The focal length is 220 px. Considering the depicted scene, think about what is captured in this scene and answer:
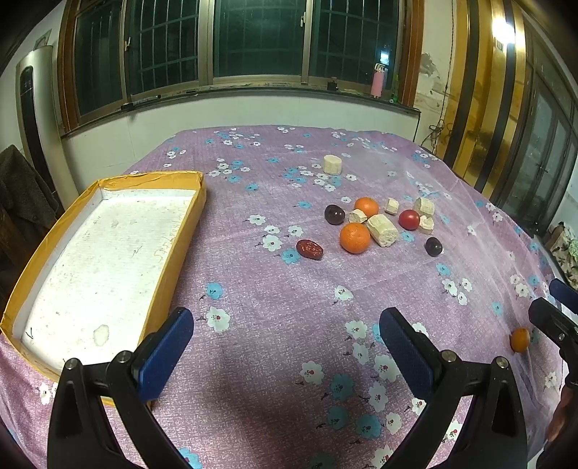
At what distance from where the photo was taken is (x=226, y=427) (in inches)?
4.41

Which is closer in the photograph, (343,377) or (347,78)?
(343,377)

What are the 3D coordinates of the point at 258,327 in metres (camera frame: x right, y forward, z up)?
(-0.023, 0.177, -0.070)

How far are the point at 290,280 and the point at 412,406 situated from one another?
164 millimetres

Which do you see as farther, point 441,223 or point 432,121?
point 432,121

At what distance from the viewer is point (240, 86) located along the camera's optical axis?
1032mm

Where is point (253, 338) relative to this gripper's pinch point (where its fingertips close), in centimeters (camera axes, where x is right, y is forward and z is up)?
(-2.7, 3.8, -4.3)

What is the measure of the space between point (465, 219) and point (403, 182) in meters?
0.143

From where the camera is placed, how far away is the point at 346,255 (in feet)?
0.797

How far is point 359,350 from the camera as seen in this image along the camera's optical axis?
0.162 m

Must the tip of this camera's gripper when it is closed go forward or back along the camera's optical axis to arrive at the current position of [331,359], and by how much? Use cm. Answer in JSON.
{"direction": "forward", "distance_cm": 2.6}

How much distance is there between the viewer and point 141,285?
0.193 m

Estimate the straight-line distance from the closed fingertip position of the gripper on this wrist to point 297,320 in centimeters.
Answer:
6.2

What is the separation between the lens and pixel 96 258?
0.678 ft

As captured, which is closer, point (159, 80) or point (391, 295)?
point (391, 295)

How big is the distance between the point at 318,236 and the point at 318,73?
136.2 centimetres

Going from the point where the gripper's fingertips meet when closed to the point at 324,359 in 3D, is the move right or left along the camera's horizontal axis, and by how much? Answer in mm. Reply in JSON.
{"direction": "right", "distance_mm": 30}

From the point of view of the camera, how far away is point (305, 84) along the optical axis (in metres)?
1.080

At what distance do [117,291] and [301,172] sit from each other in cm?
34.7

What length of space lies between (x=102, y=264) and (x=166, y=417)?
0.636ft

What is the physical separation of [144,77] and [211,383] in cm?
184.6

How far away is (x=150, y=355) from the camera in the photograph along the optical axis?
0.064m

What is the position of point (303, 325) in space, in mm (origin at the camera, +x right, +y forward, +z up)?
(14, 180, -69)

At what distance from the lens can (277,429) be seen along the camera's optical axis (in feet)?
0.376

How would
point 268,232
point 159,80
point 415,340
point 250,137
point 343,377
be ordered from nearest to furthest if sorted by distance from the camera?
point 415,340, point 343,377, point 268,232, point 250,137, point 159,80

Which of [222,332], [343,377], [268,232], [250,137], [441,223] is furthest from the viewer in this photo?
[250,137]

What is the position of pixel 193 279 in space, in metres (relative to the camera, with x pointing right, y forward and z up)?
(-0.093, 0.209, -0.036)
